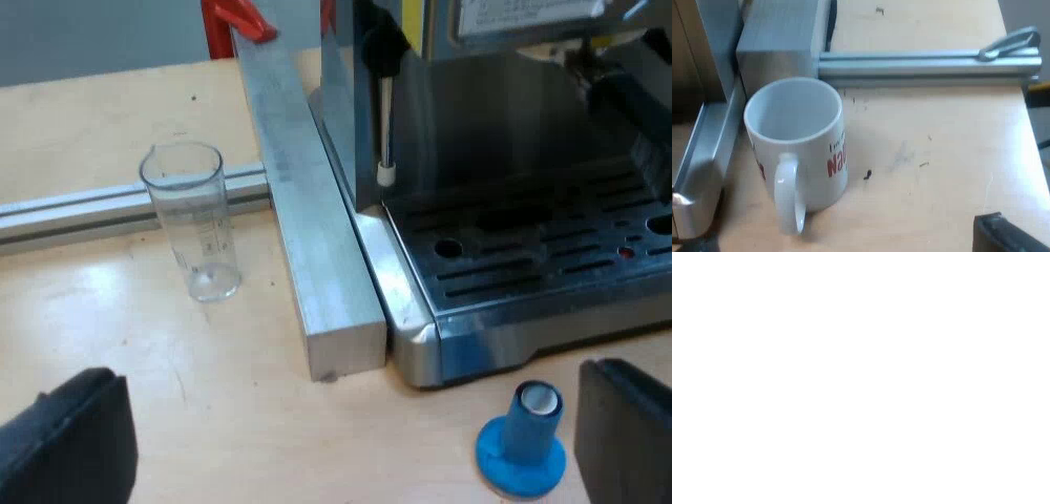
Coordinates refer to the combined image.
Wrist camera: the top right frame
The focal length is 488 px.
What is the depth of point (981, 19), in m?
0.63
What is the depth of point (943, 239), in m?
0.41
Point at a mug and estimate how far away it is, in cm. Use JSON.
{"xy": [812, 162], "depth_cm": 39.4}
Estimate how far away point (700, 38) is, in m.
0.43
